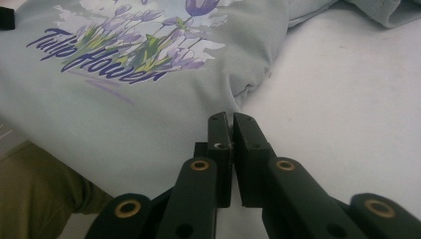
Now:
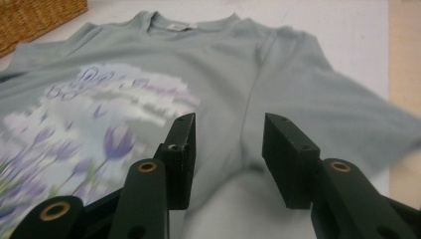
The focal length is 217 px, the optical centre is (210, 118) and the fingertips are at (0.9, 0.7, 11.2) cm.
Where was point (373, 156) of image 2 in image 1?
out of view
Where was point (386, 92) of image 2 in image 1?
out of view
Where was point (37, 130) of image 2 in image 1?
[114, 8]
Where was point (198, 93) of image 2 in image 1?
out of view
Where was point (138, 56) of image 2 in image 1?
out of view
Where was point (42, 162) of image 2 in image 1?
[129, 23]
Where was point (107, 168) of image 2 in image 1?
[194, 21]
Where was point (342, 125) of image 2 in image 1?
out of view
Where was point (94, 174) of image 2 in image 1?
[184, 24]
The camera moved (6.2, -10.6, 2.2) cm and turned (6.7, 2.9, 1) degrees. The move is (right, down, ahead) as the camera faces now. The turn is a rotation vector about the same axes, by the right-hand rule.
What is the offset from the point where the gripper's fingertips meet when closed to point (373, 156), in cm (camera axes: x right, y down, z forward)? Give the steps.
Same point in image 1: out of view, so can't triangulate
Depth: about 14.8 cm
Right of the camera: about 11.3 cm
Down from the camera: about 2.6 cm
From the fingertips = (right, down, depth) - fingertips = (11.3, 2.6, 14.8) - (0.9, 0.7, 11.2) = (10.4, 1.9, 3.6) cm
Between the fingers? no
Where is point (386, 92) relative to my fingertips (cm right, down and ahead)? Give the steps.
Same point in image 1: out of view, so can't triangulate
Depth: about 18.6 cm
Right of the camera: about 15.3 cm
Down from the camera: about -2.3 cm
From the fingertips = (right, down, depth) - fingertips = (15.3, -2.3, 18.6) - (0.9, 0.7, 11.2) = (14.4, -3.0, 7.4) cm
Between the fingers? no
